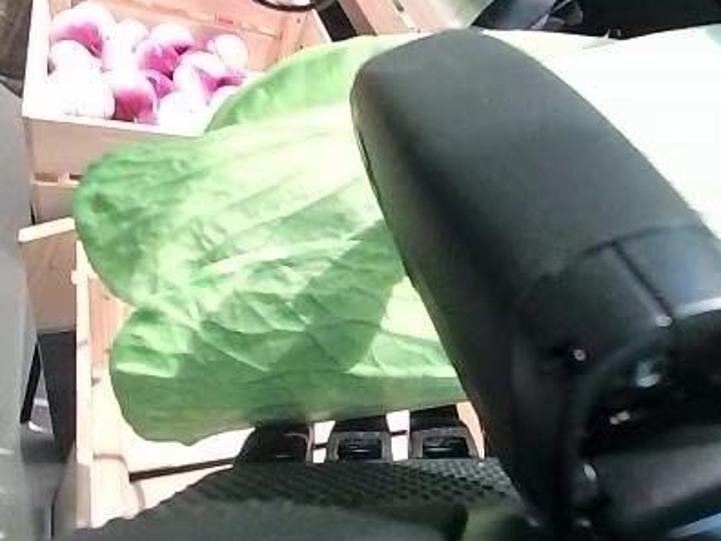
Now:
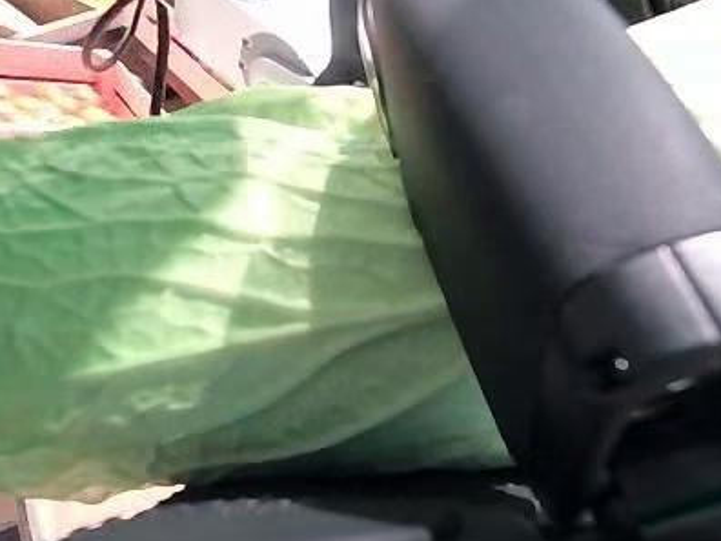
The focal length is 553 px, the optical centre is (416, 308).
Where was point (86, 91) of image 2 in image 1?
out of view
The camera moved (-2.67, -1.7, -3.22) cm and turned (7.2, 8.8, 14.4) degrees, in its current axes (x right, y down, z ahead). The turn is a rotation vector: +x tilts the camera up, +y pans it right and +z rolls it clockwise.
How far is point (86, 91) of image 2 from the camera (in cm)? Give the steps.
In image 1: out of view, so can't triangulate
Depth ≈ 115.1 cm
